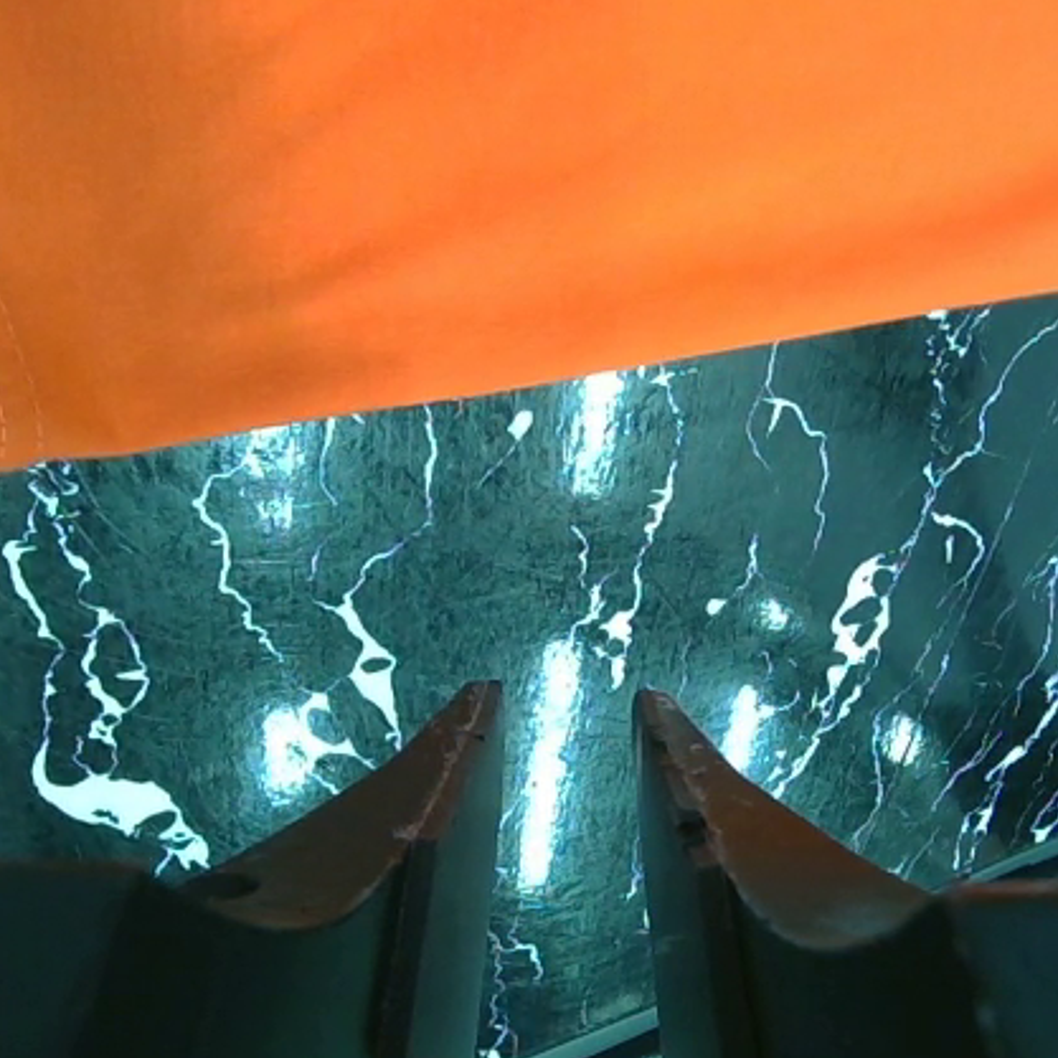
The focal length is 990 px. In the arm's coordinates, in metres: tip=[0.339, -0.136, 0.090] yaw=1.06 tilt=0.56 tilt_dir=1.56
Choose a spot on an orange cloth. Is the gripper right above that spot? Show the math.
Orange cloth: at (156, 201)
Going straight down, the gripper lands at: (389, 480)
Error right in the image ≈ -0.035 m
Error up in the image ≈ 0.063 m
Image right, in the arm's axes = (cos(yaw), sin(yaw)) = (cos(1.06), sin(1.06)) = (0.489, 0.872)
Image up, in the arm's axes = (-sin(yaw), cos(yaw)) = (-0.872, 0.489)
Move = error right · image right + error up · image up = -0.035 · (0.489, 0.872) + 0.063 · (-0.872, 0.489) = (-0.072, 0.000) m
Goal = tip + move = (0.339, -0.136) + (-0.072, 0.000) = (0.267, -0.136) m
Distance to move = √((-0.072)² + 0.000²) = 0.072 m
Lined up (within 0.02 m)? 0.072 ≥ 0.02, so no
